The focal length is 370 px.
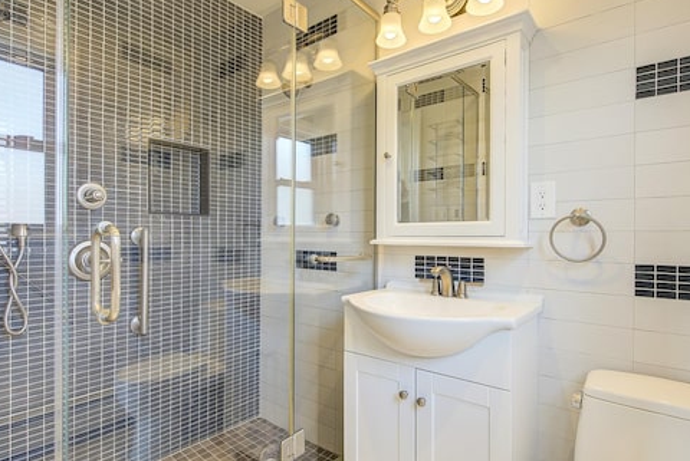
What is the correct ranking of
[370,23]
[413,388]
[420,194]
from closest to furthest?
[413,388] → [420,194] → [370,23]

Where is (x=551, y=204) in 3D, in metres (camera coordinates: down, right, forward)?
(-0.09, 0.73, 1.29)

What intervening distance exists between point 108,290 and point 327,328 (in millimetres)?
939

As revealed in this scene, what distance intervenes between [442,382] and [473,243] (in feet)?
1.67

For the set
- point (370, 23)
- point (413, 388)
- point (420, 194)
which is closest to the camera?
point (413, 388)

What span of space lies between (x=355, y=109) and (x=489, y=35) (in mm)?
675

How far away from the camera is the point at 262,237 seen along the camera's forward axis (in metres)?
1.93

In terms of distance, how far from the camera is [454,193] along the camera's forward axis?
4.85 feet

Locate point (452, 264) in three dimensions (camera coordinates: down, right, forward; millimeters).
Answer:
(146, 450, 1530)

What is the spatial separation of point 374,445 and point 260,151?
1475 millimetres

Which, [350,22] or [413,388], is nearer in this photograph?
[413,388]

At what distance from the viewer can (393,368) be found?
130 cm

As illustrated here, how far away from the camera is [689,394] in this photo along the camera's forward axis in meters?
0.98

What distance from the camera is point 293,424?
1609mm

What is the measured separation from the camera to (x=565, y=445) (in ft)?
4.02

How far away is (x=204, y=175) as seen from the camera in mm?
1958

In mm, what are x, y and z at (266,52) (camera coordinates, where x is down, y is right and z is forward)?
(-880, -386, 1852)

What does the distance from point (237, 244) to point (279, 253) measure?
1.00 ft

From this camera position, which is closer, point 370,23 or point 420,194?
point 420,194

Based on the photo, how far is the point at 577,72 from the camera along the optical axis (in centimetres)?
126

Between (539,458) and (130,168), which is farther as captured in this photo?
(130,168)

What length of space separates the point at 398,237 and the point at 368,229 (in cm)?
23

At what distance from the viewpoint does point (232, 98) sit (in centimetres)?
198
